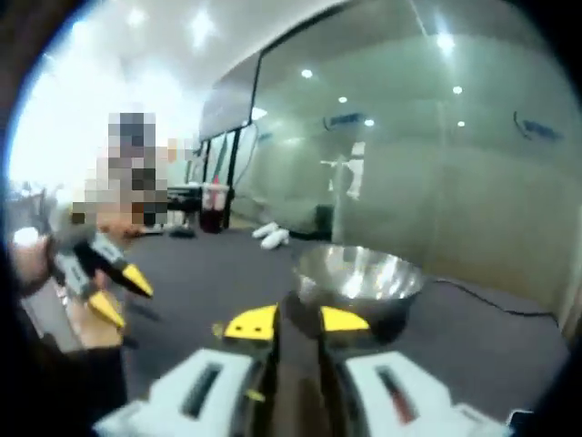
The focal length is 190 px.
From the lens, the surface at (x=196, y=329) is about 190mm away.
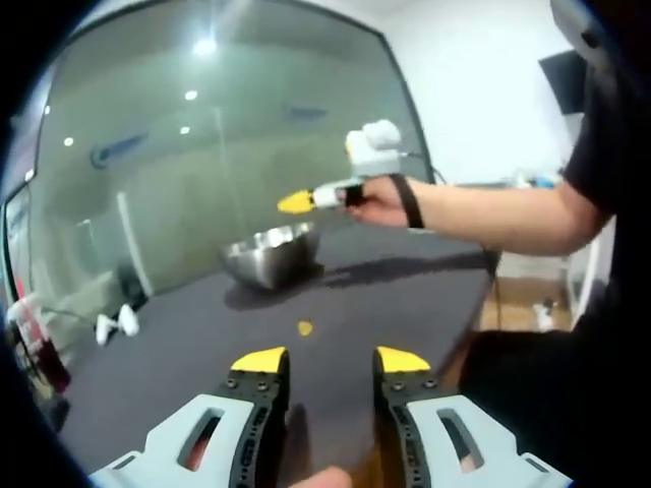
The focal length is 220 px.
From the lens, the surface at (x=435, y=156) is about 1420mm away.
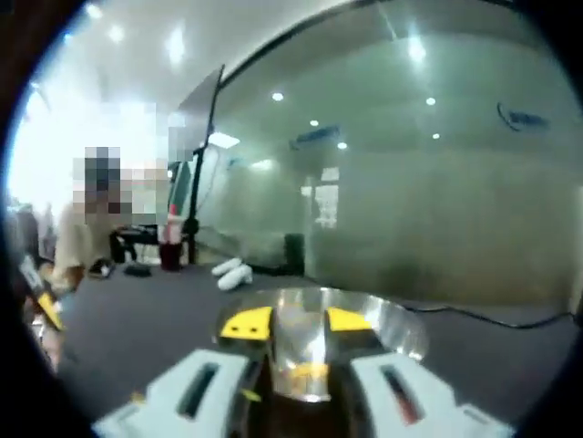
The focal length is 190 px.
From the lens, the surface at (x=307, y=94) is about 742mm away.
